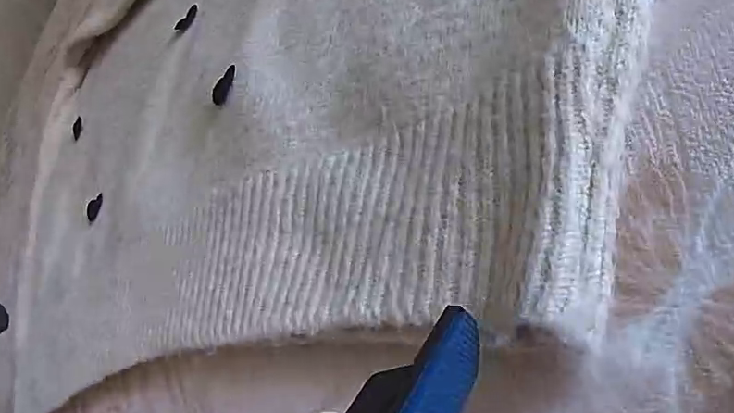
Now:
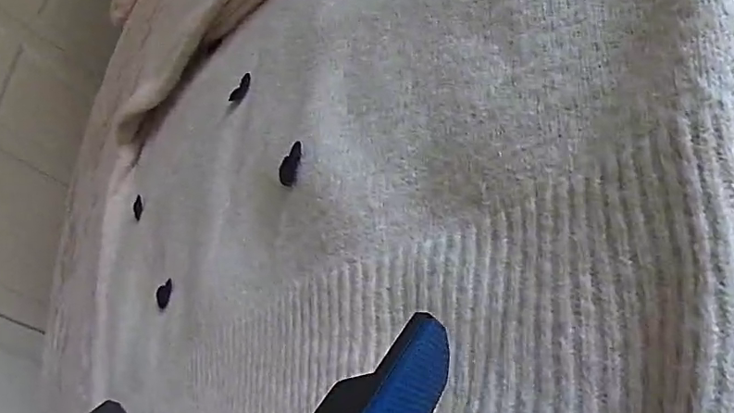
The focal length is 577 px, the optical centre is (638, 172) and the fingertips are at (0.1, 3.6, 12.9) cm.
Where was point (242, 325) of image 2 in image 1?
[162, 232]
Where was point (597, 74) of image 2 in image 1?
[492, 21]
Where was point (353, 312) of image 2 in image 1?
[260, 216]
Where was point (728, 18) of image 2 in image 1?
out of view
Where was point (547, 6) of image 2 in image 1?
out of view
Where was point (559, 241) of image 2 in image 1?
[438, 157]
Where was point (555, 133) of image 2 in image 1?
[450, 68]
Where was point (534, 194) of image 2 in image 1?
[425, 118]
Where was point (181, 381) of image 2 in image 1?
[101, 288]
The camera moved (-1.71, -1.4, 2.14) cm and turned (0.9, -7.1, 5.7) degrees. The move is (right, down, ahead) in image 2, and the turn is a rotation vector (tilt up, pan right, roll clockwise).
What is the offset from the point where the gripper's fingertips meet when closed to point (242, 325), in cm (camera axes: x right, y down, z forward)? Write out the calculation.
Same point in image 1: (162, 232)
Lens distortion: too large to triangulate
Depth by eye ≈ 18.6 cm
Right of the camera ≈ -15.9 cm
Down from the camera ≈ 6.2 cm
From the fingertips = (right, down, depth) - fingertips = (-15.9, 6.2, 18.6) - (0.1, 3.6, 12.9) = (-16.0, 2.6, 5.7) cm
If I closed now, would that point be between the fingertips? no
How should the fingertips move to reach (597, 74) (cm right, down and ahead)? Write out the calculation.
Same point in image 1: (492, 21)
Lens distortion: too large to triangulate
Depth by eye ≈ 15.1 cm
Right of the camera = (x - centre x) * depth / focal length = (597 - 638) * 15.1 / 577 = -1.1 cm
Down from the camera = (y - centre y) * depth / focal length = (74 - 172) * 15.1 / 577 = -2.6 cm
From the fingertips = (right, down, depth) - fingertips = (-1.1, -2.6, 15.1) - (0.1, 3.6, 12.9) = (-1.2, -6.2, 2.2) cm
If I closed now, would that point be between the fingertips? no
